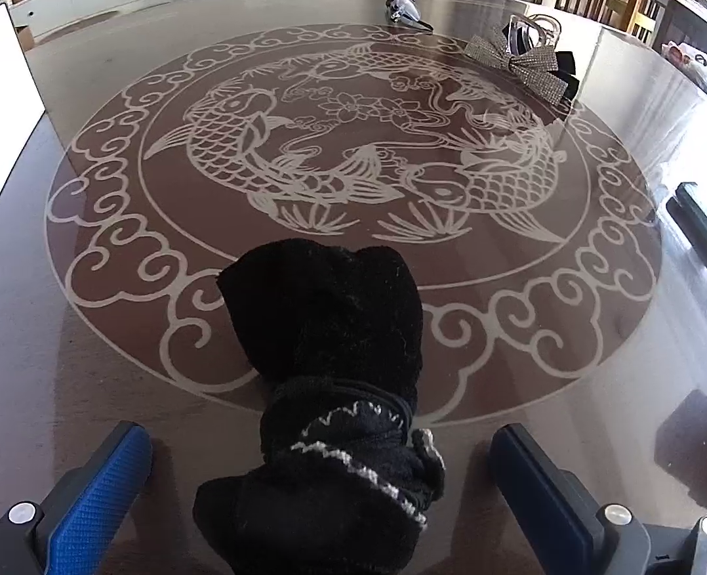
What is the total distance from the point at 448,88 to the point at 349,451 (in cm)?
24.3

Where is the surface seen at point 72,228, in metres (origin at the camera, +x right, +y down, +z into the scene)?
(-0.126, -0.029, 0.150)

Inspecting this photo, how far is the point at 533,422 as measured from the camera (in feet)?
0.383

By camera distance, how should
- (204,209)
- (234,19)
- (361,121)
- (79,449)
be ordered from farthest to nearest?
(234,19), (361,121), (204,209), (79,449)

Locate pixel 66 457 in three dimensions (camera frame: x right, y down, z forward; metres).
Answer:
(-0.090, 0.053, 0.096)

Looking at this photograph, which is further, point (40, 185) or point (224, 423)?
point (40, 185)

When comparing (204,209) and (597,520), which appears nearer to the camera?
(597,520)

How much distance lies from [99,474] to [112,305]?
2.94 inches

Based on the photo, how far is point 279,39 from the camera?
0.913ft

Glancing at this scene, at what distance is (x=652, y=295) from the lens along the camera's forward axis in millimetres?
154

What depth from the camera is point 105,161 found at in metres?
0.178

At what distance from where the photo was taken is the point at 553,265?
0.156 meters

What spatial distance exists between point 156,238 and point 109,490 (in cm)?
10.3

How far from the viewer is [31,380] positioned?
109 mm

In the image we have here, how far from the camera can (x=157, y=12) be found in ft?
1.149

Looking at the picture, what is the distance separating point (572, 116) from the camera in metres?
0.245

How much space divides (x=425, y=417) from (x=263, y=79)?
222 mm

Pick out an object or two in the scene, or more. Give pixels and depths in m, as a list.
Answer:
- sparkly bow clips (525, 60): 0.243 m
